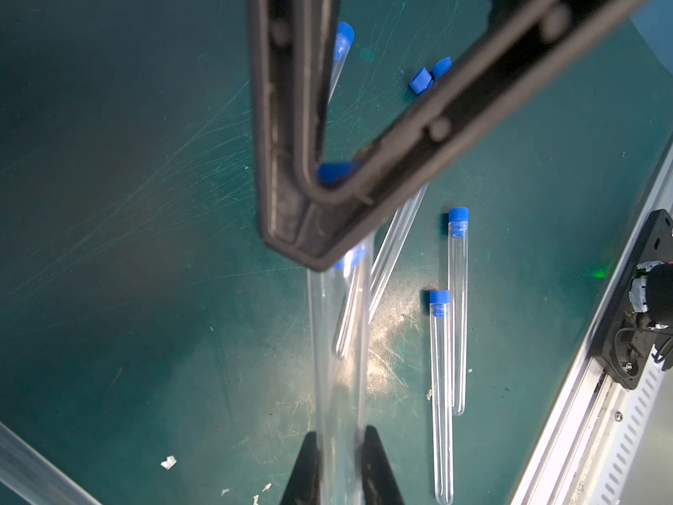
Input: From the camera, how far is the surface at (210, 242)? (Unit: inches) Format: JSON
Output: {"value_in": 7.2}
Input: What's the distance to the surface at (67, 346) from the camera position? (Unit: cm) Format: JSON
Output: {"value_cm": 15.6}
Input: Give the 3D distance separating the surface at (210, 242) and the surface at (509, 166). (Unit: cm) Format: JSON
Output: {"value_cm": 26.6}
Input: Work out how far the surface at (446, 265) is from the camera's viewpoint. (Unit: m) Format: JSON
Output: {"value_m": 0.237}
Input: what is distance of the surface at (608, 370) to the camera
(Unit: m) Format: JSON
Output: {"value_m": 0.281}
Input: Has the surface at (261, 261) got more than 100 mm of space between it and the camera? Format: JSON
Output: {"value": true}
